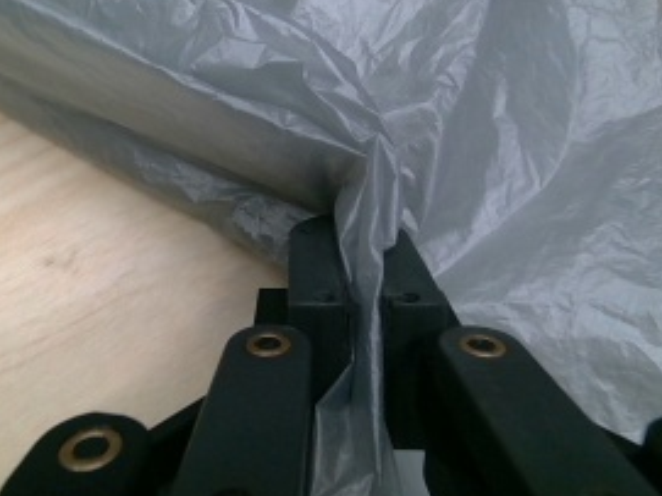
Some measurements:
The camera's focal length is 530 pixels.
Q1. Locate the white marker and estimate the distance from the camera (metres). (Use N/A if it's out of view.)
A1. N/A

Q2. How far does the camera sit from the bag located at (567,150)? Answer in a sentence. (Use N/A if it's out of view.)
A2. Seen from the camera, the bag located at (567,150) lies at a depth of 0.132 metres.

